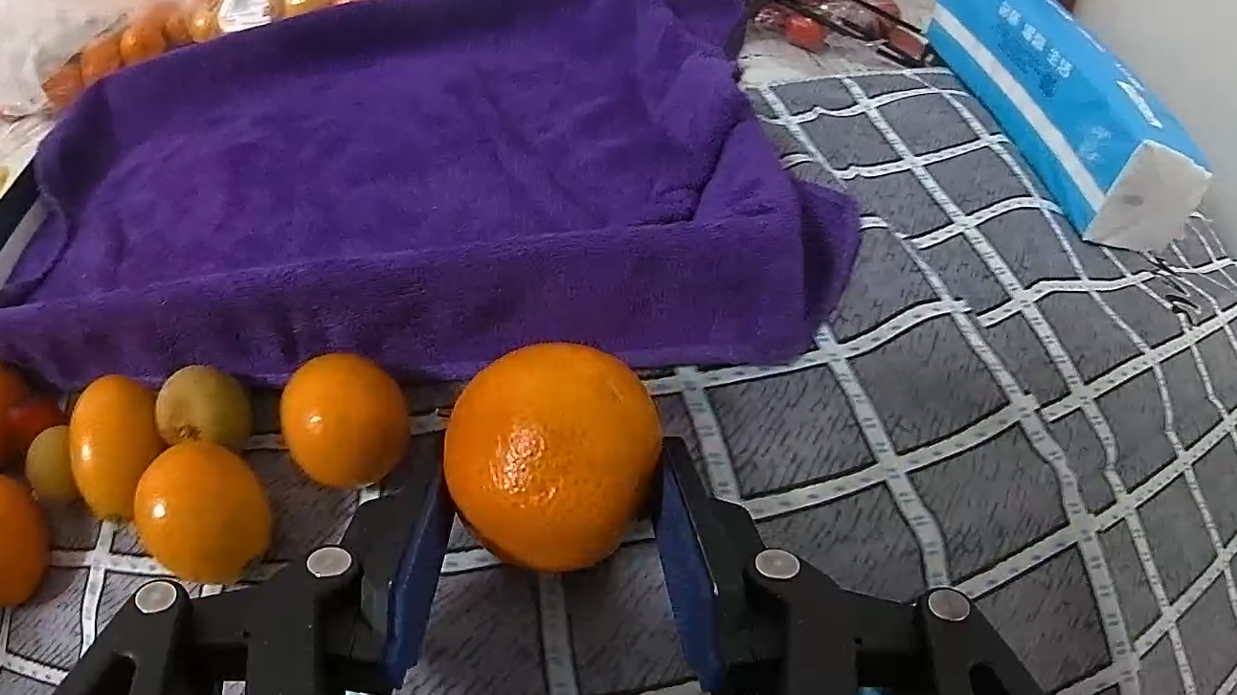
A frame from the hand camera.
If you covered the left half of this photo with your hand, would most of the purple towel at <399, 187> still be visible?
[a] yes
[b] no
[b]
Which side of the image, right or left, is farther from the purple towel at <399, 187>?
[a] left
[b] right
[b]
